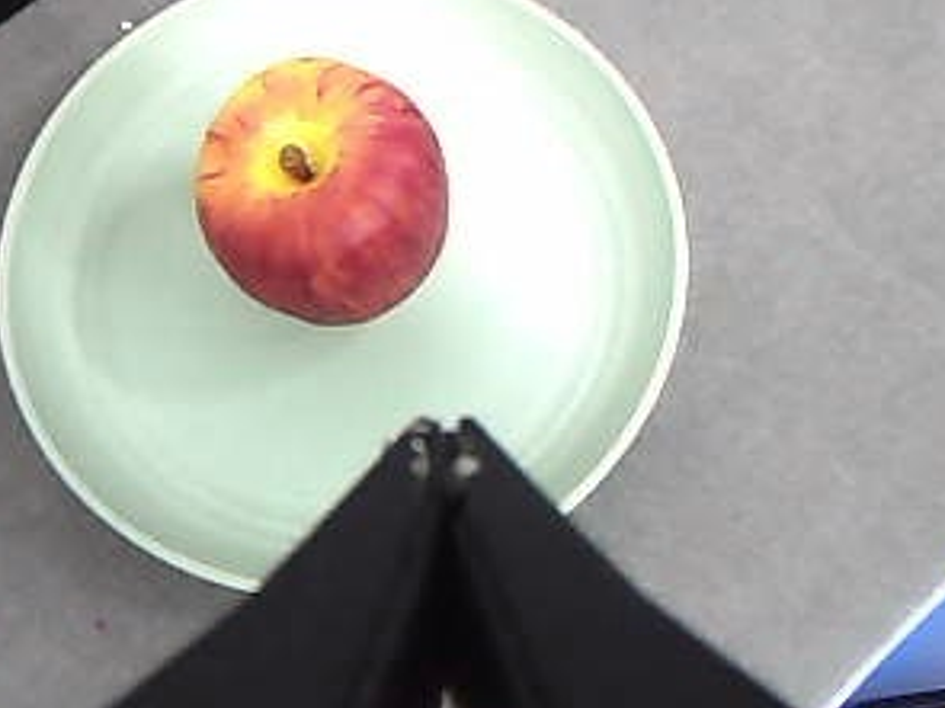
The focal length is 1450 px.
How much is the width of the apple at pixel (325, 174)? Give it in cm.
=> approx. 6.8cm
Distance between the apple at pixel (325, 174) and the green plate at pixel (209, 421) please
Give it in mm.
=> approx. 88mm
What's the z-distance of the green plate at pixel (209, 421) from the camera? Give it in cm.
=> approx. 42.2cm
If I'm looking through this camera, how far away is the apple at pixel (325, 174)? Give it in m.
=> approx. 0.387m
